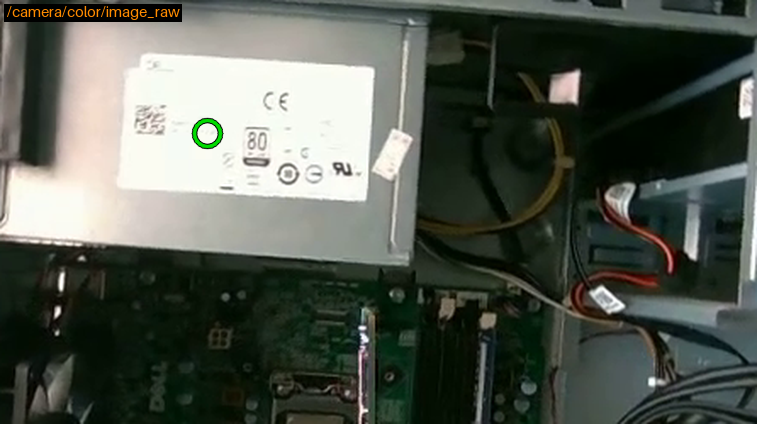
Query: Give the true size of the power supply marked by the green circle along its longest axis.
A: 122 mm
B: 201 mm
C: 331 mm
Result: A
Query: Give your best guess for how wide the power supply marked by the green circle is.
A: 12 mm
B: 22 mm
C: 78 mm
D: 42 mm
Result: C
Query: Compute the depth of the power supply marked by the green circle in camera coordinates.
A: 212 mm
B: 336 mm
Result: A
